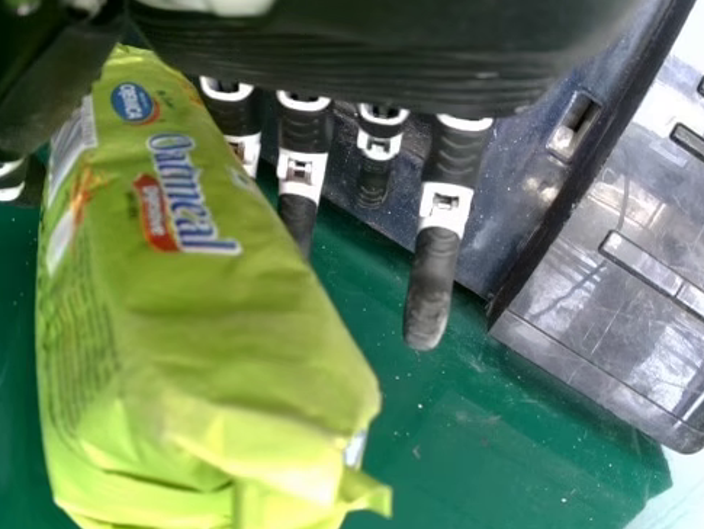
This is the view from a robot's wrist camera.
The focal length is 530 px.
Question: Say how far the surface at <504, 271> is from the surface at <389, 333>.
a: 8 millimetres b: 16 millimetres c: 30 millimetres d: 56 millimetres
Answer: d

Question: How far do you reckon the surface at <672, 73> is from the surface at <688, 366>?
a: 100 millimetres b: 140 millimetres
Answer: a

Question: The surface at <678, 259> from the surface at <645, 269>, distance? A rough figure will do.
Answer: 12 millimetres

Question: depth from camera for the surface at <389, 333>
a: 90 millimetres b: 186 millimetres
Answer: b

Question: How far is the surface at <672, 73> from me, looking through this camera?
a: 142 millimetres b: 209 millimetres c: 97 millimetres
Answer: a

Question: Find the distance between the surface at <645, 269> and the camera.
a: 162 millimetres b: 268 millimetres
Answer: a

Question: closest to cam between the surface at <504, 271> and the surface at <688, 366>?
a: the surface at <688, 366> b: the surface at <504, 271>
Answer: a

